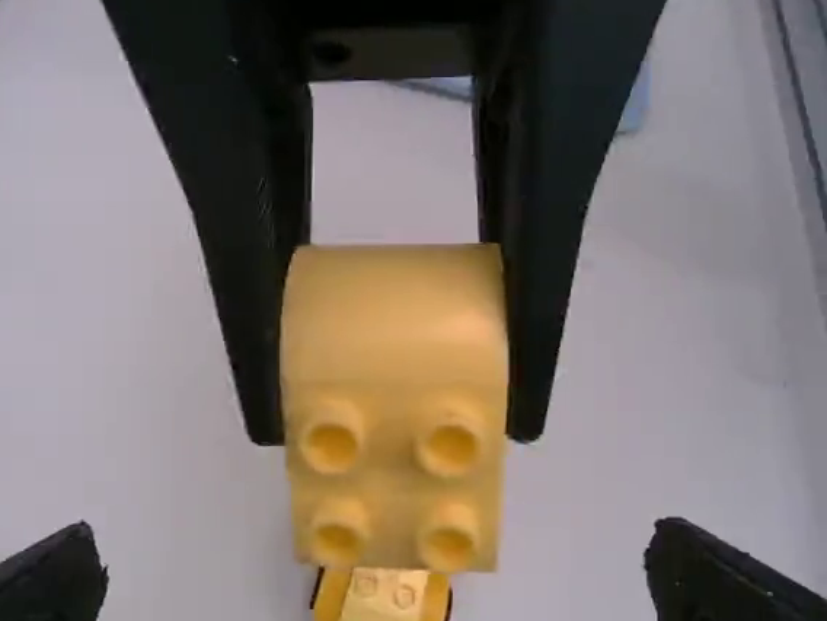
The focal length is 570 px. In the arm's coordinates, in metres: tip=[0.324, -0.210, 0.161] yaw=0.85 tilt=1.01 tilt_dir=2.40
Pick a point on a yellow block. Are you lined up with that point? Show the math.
Yellow block: pixel (393, 333)
Going straight down, the gripper lands at: (376, 553)
Error right in the picture ~ 0.001 m
Error up in the picture ~ 0.021 m
Picture right, in the arm's axes = (cos(yaw), sin(yaw)) = (cos(0.85), sin(0.85)) = (0.660, 0.751)
Picture up, in the arm's axes = (-sin(yaw), cos(yaw)) = (-0.751, 0.660)
Move = error right * picture right + error up * picture up = 0.001 * (0.660, 0.751) + 0.021 * (-0.751, 0.660) = (-0.015, 0.015) m
New position = tip + move = (0.324, -0.210) + (-0.015, 0.015) = (0.309, -0.195) m
Distance to move = sqrt((-0.015)**2 + 0.015**2) = 0.021 m
Lined up (within 0.02 m)? 0.021 >= 0.02, so no
